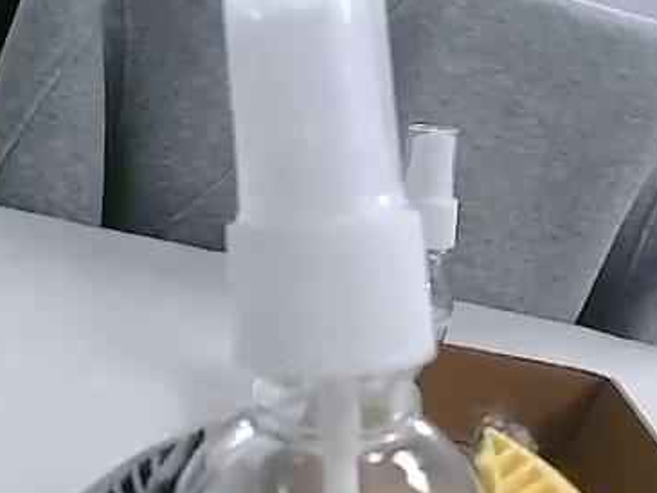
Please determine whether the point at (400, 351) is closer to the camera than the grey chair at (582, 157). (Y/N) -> Y.
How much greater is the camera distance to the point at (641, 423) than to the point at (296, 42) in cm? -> Approx. 30 centimeters.
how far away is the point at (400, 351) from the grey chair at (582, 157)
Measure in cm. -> Approx. 50 centimeters.
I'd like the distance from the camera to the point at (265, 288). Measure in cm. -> Approx. 9 centimeters.
